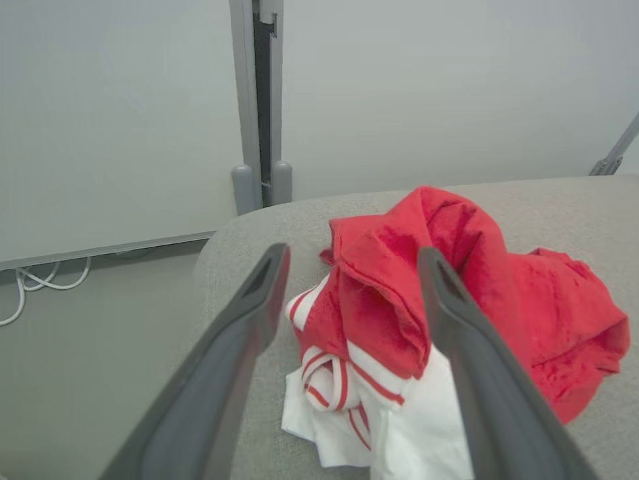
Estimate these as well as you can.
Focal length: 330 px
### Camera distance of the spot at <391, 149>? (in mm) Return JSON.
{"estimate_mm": 713}

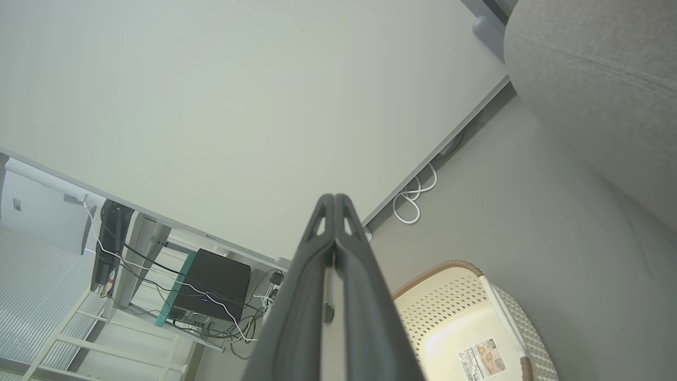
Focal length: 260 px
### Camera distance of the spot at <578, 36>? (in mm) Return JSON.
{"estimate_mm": 219}

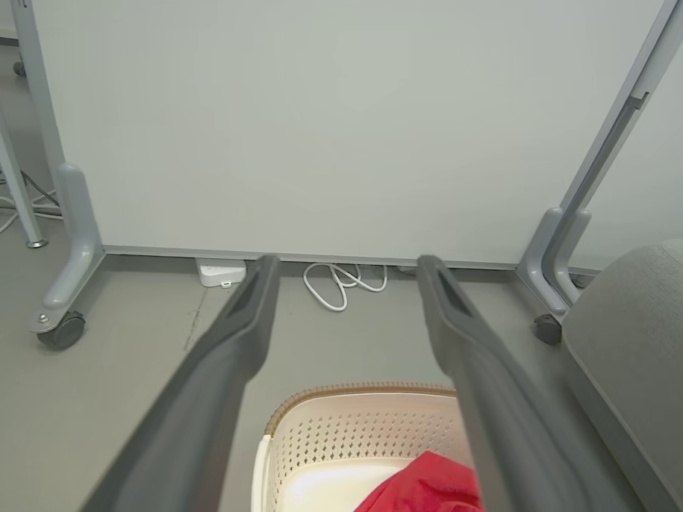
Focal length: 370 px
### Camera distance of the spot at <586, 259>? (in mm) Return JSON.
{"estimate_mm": 888}

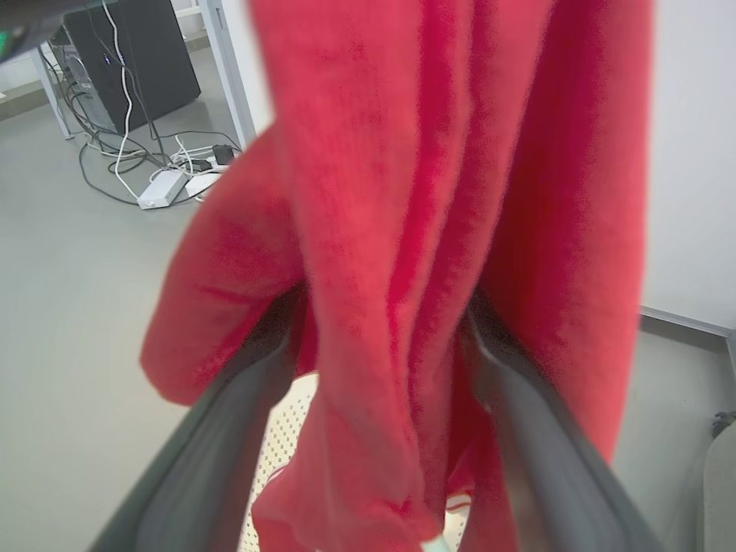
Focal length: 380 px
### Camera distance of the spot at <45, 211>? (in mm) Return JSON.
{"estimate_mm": 1189}

